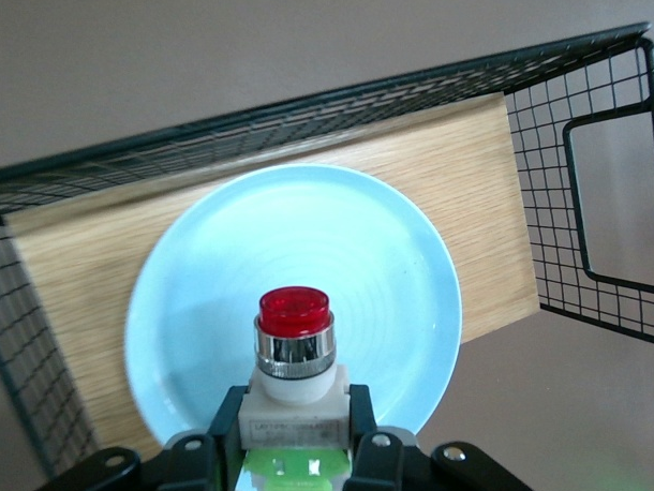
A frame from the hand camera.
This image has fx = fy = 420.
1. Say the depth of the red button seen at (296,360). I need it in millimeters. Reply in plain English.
The red button seen at (296,360) has a depth from the camera of 133 mm.
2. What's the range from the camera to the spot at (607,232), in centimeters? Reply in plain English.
The spot at (607,232) sits 51.3 cm from the camera.
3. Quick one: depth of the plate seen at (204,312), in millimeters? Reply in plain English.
The plate seen at (204,312) has a depth from the camera of 225 mm.
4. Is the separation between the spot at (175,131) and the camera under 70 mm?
no
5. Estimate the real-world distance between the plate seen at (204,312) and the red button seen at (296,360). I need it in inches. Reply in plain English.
The red button seen at (296,360) lies at a distance from the plate seen at (204,312) of about 4.3 in.
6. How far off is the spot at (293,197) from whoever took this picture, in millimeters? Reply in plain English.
The spot at (293,197) is at a depth of 230 mm.
